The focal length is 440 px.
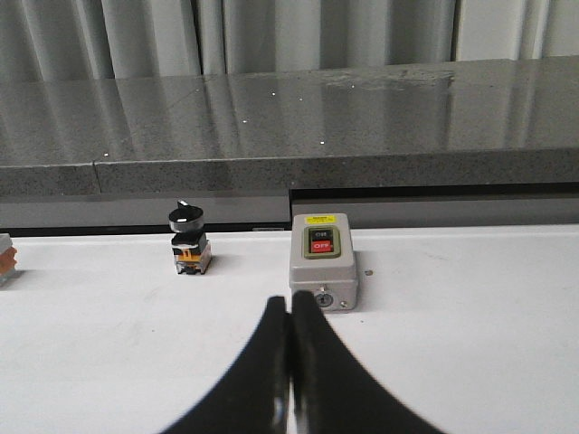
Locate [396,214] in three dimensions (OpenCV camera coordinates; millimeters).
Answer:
(129, 10, 523)

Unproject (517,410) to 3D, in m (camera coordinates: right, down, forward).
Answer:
(0.153, 0.134, 0.297)

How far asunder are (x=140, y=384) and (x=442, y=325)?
24.5 centimetres

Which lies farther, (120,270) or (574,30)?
(574,30)

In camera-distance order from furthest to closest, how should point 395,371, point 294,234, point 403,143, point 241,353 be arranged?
point 403,143, point 294,234, point 395,371, point 241,353

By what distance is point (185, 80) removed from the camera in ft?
3.29

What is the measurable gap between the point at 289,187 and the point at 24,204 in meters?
0.33

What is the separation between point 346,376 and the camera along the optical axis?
0.07 m

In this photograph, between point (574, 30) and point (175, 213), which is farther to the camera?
point (574, 30)

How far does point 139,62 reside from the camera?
110.5 cm

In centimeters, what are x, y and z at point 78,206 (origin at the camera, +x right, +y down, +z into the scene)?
(-25.5, 0.0, 54.9)

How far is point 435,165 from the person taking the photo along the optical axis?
47.7cm

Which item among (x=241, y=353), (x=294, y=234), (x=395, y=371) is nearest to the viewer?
(x=241, y=353)

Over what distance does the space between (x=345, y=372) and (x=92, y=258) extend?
48.8 cm

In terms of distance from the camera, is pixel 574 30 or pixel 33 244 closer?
pixel 33 244

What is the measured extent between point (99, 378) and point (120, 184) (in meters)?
0.24

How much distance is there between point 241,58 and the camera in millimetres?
1073

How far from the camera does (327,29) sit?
1048 millimetres

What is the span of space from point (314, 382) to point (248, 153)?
450 mm

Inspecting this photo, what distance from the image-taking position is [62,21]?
1.08 m

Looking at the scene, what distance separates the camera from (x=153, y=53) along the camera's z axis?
3.594 ft

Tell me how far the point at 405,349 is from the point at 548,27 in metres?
0.94

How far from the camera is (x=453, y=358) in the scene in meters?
0.34
